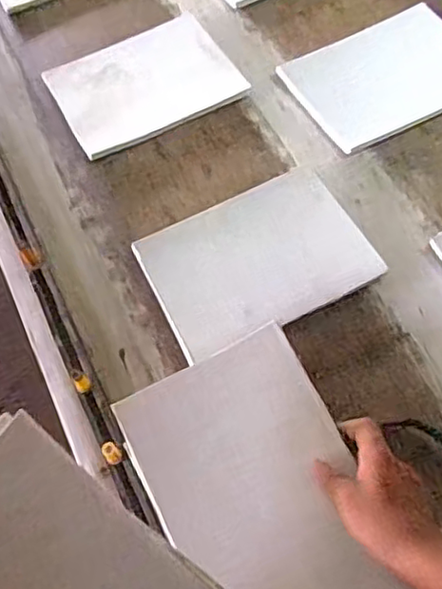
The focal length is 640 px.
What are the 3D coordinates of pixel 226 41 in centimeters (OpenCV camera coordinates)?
(0.8, -41.1, 101.9)

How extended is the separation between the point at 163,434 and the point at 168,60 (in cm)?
61.1

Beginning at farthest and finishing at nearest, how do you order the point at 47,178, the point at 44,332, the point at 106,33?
the point at 106,33 > the point at 47,178 > the point at 44,332

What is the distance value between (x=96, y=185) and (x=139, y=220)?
9.1 cm

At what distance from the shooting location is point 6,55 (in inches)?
40.13

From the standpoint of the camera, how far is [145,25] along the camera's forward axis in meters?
1.04

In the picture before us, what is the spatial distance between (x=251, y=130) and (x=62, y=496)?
59.1 centimetres

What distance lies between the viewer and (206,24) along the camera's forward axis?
104.1cm

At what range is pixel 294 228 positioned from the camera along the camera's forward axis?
0.84m

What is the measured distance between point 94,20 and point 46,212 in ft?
1.29

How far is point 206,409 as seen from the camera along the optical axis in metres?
0.65

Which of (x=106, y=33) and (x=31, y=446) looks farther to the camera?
(x=106, y=33)

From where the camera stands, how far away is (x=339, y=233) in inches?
32.14

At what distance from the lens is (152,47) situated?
3.279 feet

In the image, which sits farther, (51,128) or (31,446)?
(51,128)

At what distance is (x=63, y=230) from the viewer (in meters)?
0.86

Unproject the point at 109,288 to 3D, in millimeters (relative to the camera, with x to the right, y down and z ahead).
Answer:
(-146, -9, 830)

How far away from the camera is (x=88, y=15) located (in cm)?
106.5

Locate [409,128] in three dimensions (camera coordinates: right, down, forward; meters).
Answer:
(0.269, -0.239, 0.916)

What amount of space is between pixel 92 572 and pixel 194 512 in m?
0.12

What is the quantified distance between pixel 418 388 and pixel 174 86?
0.56 m

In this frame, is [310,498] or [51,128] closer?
[310,498]

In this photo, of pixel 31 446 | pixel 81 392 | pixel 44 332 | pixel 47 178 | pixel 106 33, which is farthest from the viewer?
pixel 106 33
